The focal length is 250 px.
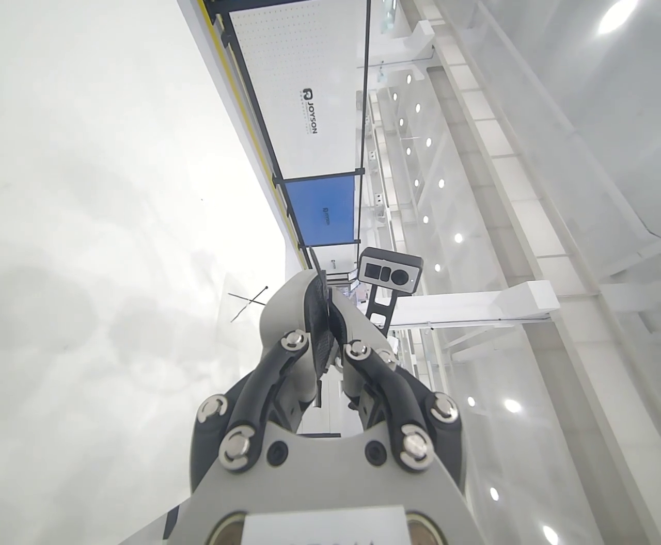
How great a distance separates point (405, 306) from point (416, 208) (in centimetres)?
260.7

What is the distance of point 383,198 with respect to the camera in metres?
5.25

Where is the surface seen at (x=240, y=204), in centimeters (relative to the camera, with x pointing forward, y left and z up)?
(45.6, 17.4, 16.6)

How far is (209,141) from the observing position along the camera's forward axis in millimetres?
360

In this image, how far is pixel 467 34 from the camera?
13.649 feet

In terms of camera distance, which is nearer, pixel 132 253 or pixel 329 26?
pixel 132 253

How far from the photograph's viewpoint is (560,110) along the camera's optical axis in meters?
2.87

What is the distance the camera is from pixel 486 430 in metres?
3.71

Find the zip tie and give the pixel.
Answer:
(249, 302)

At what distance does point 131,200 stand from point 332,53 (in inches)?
91.97

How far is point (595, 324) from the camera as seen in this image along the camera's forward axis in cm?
270.8

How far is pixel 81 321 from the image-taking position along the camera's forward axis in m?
0.17

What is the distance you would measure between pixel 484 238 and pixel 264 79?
379.6 cm

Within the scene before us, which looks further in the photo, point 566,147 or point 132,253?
point 566,147

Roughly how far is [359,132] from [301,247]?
1.91 metres

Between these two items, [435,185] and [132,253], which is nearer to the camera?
[132,253]

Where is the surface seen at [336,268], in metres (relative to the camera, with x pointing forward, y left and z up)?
(4.207, -0.148, 0.364)

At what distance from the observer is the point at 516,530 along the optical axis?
2956 millimetres
